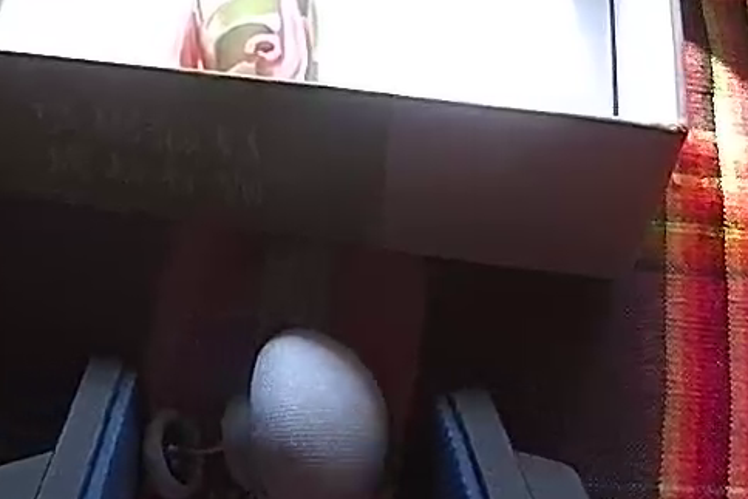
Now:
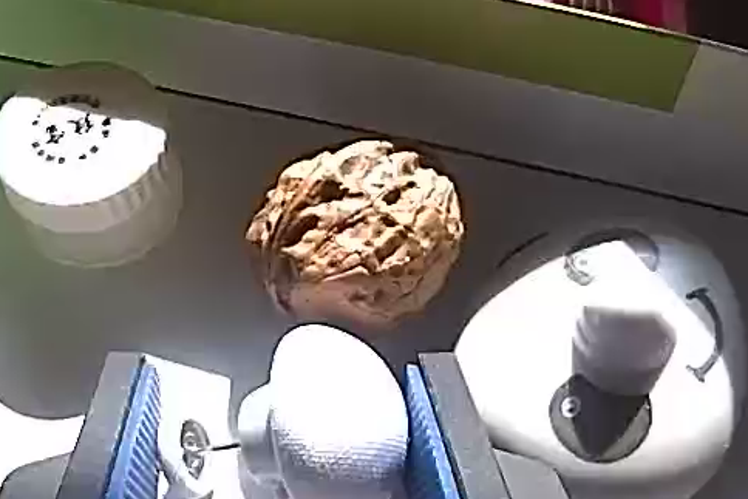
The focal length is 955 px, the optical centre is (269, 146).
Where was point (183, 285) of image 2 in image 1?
out of view
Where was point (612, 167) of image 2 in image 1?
out of view
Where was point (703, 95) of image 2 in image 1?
out of view
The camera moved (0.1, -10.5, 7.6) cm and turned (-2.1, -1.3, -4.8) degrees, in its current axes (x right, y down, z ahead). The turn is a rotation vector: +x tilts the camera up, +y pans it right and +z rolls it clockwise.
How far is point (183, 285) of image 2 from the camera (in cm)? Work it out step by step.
Same point in image 1: out of view, so can't triangulate
Depth by eye ≈ 14.1 cm
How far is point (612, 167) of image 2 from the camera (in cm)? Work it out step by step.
Same point in image 1: out of view, so can't triangulate
Depth by eye ≈ 14.3 cm
